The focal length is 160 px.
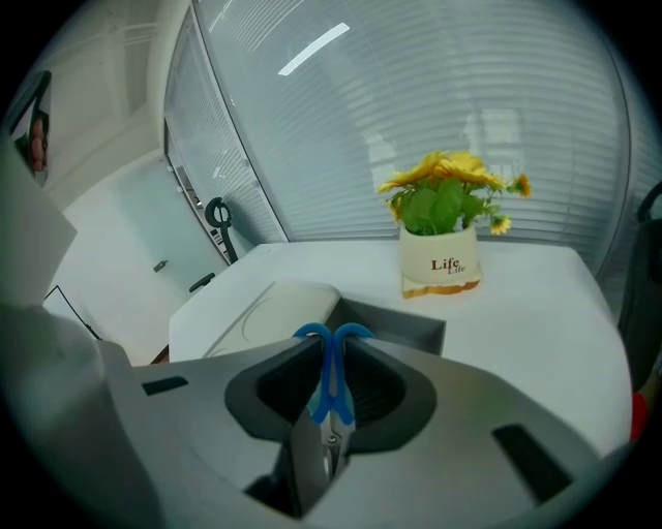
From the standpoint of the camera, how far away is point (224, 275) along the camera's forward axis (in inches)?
24.22

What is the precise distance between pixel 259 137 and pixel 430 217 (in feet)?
1.859

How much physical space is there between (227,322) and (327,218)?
0.410 meters

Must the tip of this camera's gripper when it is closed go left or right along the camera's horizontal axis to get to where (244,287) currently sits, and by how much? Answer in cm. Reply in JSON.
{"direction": "left", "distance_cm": 27.1}

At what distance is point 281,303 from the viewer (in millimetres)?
208

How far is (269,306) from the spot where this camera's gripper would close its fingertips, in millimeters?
135

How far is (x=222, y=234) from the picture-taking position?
2.263ft

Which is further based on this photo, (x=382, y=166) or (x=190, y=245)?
(x=190, y=245)

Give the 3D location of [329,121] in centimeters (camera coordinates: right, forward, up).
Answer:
(-0.7, 29.2, 32.6)

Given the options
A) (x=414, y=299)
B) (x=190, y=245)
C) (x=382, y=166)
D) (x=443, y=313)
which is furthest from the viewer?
(x=190, y=245)

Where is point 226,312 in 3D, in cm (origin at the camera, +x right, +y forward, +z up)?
(-29.8, 37.8, -14.2)

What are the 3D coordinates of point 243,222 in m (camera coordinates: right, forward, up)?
(-0.508, 0.813, 0.224)

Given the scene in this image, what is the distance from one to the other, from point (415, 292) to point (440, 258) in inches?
2.57

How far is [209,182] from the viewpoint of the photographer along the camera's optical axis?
2.543 feet

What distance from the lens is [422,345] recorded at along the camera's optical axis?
0.159 meters

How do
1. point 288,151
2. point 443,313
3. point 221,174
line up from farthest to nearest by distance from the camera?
1. point 221,174
2. point 288,151
3. point 443,313

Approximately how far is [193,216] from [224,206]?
1.470 meters

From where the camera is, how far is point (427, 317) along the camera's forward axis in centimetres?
13.5

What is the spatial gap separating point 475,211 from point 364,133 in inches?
10.58

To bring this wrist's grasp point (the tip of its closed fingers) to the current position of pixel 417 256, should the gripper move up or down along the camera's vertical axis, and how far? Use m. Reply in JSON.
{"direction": "up", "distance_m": 0.060}

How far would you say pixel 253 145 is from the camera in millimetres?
440

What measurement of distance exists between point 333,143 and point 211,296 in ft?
2.104

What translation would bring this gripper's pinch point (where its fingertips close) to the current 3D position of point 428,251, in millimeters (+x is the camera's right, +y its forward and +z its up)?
(129, 74, 66)

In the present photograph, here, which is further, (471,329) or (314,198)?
(314,198)

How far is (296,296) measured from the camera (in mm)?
209

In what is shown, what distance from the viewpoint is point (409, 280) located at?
0.226 m

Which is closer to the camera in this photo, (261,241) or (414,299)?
(414,299)
